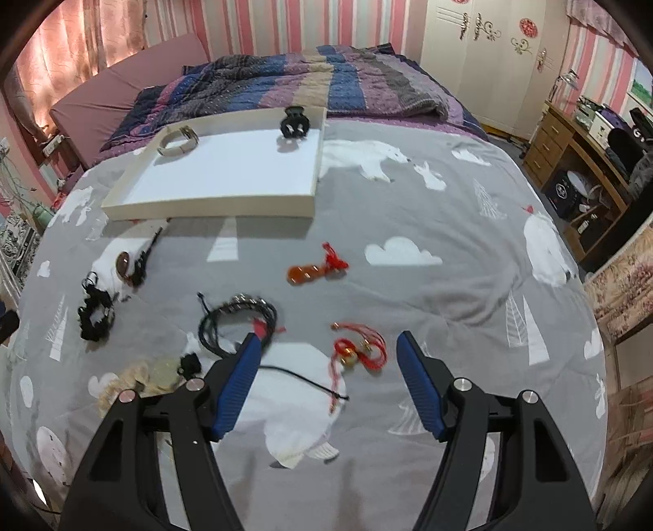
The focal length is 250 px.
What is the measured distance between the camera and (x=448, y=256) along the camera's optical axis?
250mm

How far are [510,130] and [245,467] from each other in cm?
315.6

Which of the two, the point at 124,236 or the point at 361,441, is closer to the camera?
the point at 361,441

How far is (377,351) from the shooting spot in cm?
20.0

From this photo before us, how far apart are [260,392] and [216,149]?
1.212 feet

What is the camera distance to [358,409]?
17.5 centimetres

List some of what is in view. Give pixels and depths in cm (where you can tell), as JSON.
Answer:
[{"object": "pale bangle", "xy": [178, 141]}, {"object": "striped quilt", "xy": [327, 78], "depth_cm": 112.5}, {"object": "white tray", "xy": [229, 202], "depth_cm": 25.4}, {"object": "orange pendant", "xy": [304, 273], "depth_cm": 23.5}, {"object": "black cord bracelet", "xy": [237, 317]}, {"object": "wooden desk", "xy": [571, 151]}]

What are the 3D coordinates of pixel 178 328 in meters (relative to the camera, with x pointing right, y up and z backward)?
(-0.142, -0.057, -0.205)

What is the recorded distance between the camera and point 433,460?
14.8 centimetres

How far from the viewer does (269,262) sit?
24.5 cm

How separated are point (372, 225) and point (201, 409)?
0.243 meters

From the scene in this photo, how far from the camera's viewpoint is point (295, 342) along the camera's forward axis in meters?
0.204

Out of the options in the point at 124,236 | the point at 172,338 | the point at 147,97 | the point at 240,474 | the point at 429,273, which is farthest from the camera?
the point at 147,97

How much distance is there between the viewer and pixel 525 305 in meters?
0.219

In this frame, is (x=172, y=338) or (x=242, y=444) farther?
(x=172, y=338)

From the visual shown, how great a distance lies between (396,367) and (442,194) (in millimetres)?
228

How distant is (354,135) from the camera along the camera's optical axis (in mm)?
370

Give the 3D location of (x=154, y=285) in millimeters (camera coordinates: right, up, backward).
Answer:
(-188, -19, -228)
